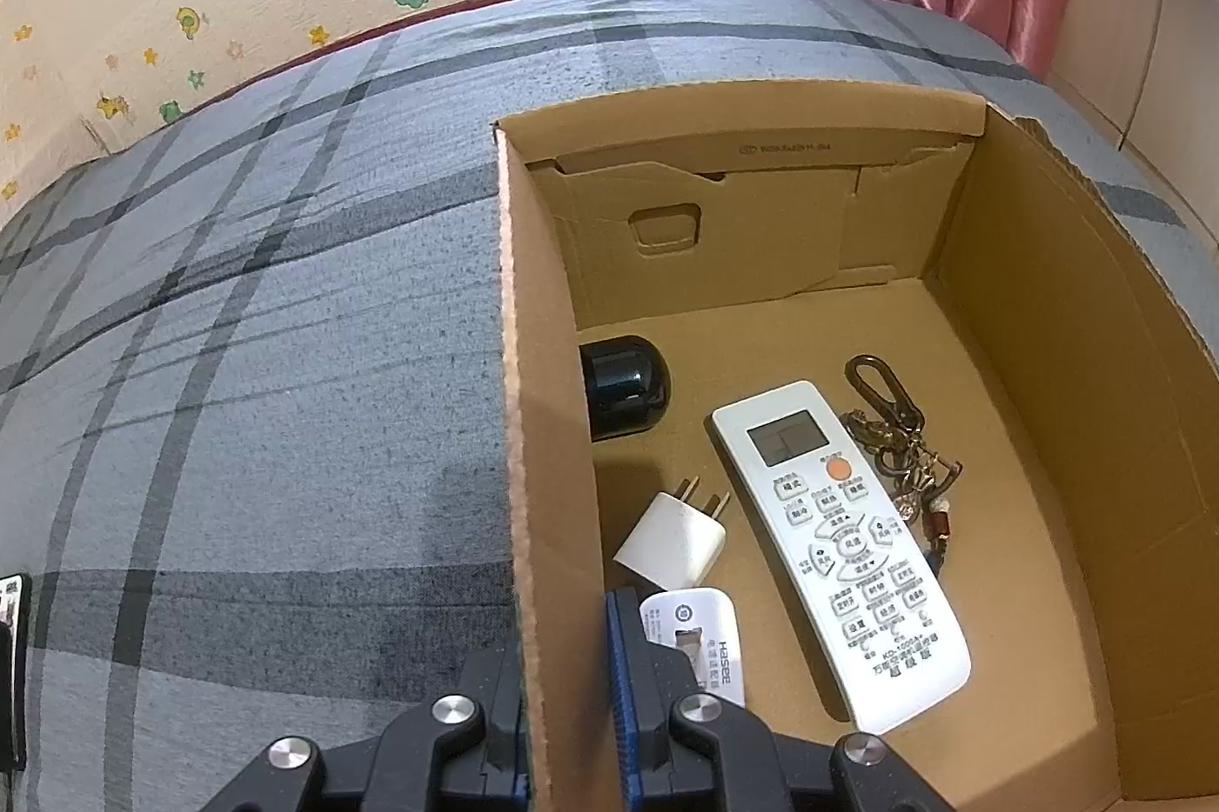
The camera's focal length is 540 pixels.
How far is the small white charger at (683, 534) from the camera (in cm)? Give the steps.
Actual size ≈ 2.9 cm
Edges: (646, 510), (718, 557)
Apparent size = √((718 − 646)² + (557 − 510)²) = 86 px
Depth = focal length × actual size ÷ apparent size = 540 × 2.9 ÷ 86 = 18.2 cm
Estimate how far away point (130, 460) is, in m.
0.263
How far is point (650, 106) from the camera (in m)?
0.159
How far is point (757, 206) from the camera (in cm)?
19.8
